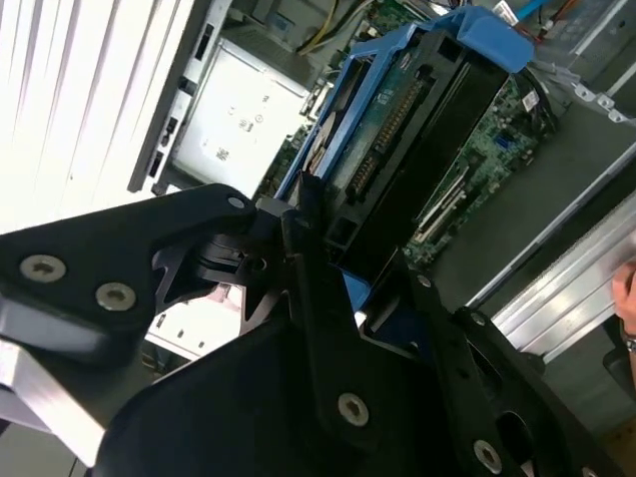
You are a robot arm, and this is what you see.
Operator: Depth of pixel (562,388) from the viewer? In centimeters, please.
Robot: approx. 190 cm
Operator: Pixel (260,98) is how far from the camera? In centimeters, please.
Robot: approx. 32 cm
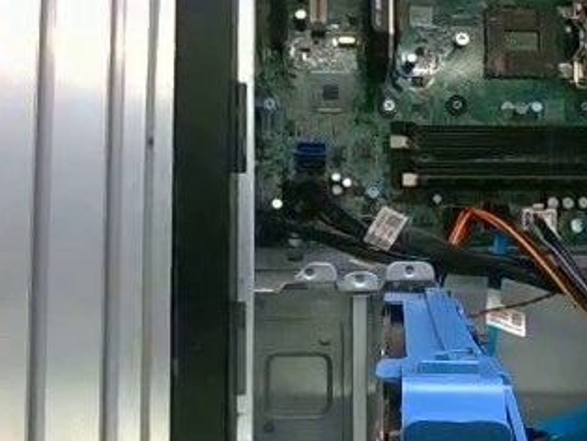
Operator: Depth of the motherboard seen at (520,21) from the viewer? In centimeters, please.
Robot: approx. 41 cm
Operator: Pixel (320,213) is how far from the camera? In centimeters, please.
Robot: approx. 36 cm
